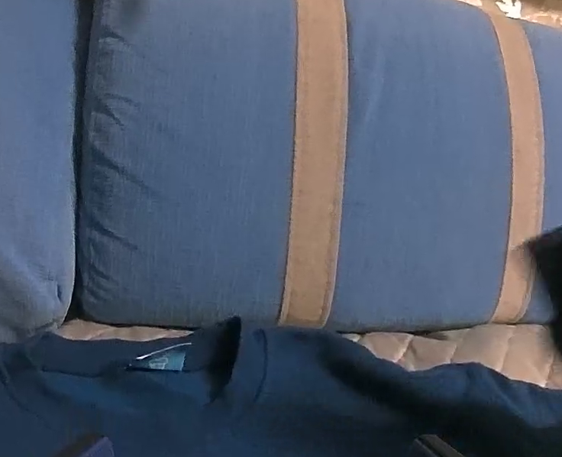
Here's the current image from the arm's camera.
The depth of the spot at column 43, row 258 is 40.1 cm.
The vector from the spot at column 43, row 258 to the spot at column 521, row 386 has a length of 37.7 cm.
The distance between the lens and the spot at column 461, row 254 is 49.7 cm.
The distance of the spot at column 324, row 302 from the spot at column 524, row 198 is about 22.2 cm.
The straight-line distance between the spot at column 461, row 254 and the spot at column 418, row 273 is 4.7 cm.
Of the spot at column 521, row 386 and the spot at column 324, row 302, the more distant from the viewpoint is the spot at column 324, row 302.
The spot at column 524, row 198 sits 51.0 cm from the camera.
